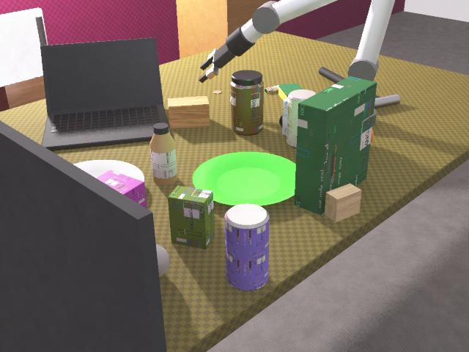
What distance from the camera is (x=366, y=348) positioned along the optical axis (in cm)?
180.3

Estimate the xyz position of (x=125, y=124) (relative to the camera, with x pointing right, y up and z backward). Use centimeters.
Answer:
(-26.9, 12.8, -140.6)

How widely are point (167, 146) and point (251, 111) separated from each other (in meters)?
0.284

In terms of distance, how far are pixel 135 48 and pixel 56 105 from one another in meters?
0.255

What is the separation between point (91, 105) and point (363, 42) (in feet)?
2.324

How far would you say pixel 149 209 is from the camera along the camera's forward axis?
1.082 meters

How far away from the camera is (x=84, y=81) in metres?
1.492

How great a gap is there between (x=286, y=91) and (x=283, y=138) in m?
0.241

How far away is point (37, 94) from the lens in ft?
8.408

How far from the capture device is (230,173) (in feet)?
3.918

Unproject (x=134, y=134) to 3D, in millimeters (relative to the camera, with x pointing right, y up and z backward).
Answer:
(-238, 99, -1354)

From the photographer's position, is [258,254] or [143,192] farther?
[143,192]

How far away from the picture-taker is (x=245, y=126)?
1.349 metres

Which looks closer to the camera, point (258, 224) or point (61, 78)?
point (258, 224)

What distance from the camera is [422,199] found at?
2.591 metres

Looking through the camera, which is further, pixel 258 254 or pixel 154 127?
pixel 154 127

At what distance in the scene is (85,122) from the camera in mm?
1422
